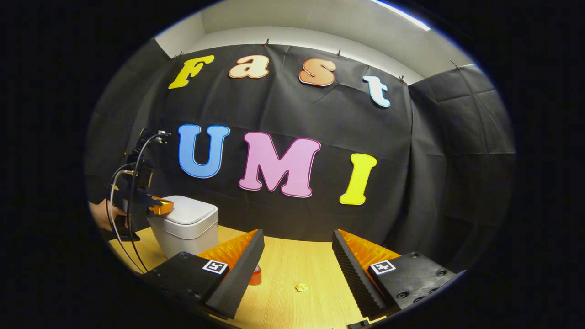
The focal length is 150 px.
Operator: Ranking the bin seen at (185, 226) and the black cloth wall seen at (411, 183) by distance from the camera, which comes out farther?
Robot: The black cloth wall.
Operator: Find the real distance, not the image one, between the black cloth wall seen at (411, 183) and the bin seen at (185, 226). A rough figure will do.
Robot: 1093 mm.
Operator: Tell me the distance between pixel (378, 130) and pixel (179, 175). A rough figure will do.
Robot: 1137 mm.
Operator: Tell me the distance from the camera to pixel (367, 120). A rough figure will do.
Robot: 677 mm.
Operator: Is pixel (378, 130) more remote from the camera than pixel (182, 128)? (Y/N)
Robot: Y.
Operator: From this vantage point, how far off is pixel (238, 72)? A rough figure will do.
Robot: 601 mm.
